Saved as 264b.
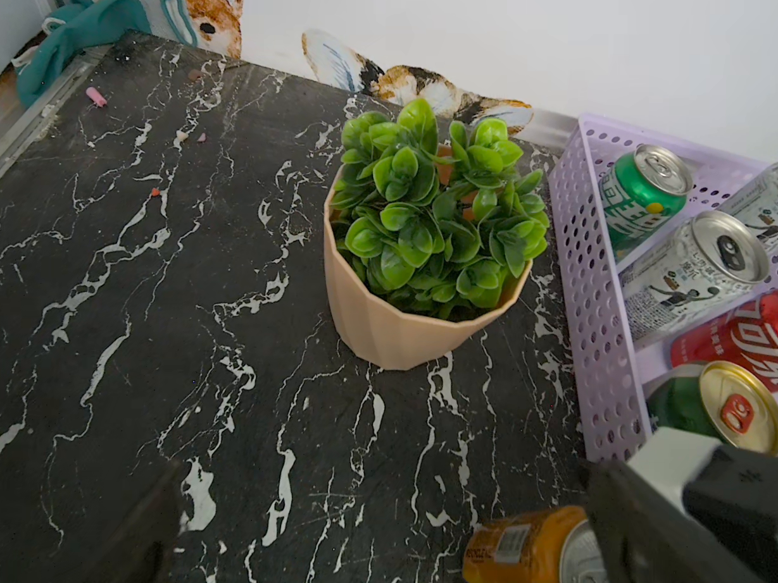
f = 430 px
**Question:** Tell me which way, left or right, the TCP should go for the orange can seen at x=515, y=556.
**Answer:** My answer: right.

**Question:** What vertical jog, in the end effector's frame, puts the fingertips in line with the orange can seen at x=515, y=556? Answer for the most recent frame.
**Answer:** A correction of 14.5 cm down.

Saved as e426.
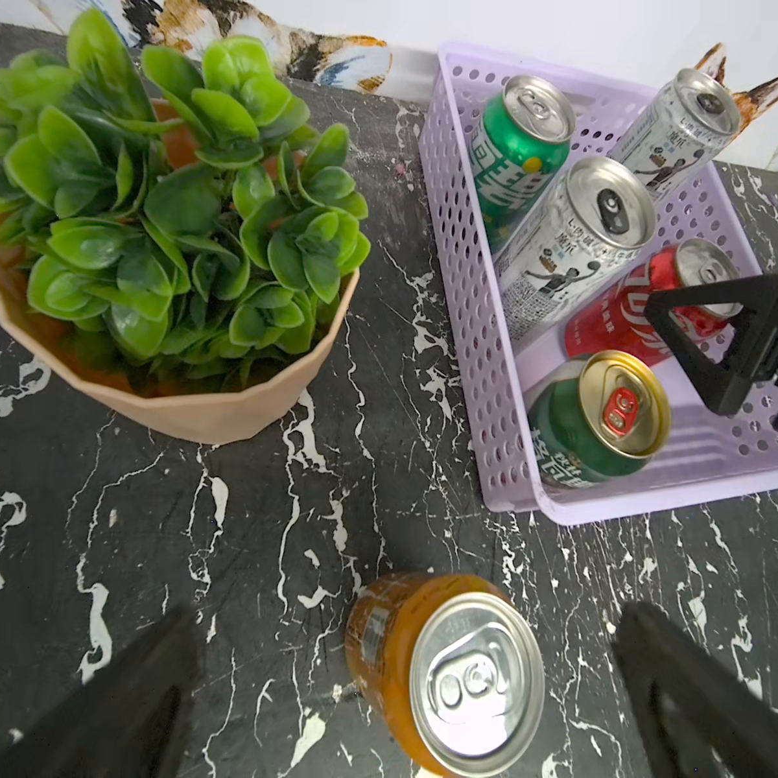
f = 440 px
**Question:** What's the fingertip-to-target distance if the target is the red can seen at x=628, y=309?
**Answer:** The fingertips are 26.9 cm from the red can seen at x=628, y=309.

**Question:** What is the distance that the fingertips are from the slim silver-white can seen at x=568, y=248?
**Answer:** I'd put it at 19.0 cm.

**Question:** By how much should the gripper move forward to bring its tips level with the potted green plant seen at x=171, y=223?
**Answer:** About 9.1 cm.

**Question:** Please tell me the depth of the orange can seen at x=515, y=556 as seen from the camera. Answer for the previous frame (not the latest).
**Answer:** Roughly 21.8 cm from the viewpoint.

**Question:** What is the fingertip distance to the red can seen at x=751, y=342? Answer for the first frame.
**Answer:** Close to 35.9 cm.

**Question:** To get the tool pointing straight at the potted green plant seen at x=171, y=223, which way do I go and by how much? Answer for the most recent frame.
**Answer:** 8.2 cm left and 6.6 cm up.

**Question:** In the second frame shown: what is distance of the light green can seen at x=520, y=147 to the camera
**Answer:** About 28.2 cm.

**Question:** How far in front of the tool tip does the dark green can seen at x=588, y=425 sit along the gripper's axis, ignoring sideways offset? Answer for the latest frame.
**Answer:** Around 11.9 cm forward.

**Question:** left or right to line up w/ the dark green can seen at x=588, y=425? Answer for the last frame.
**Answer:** right

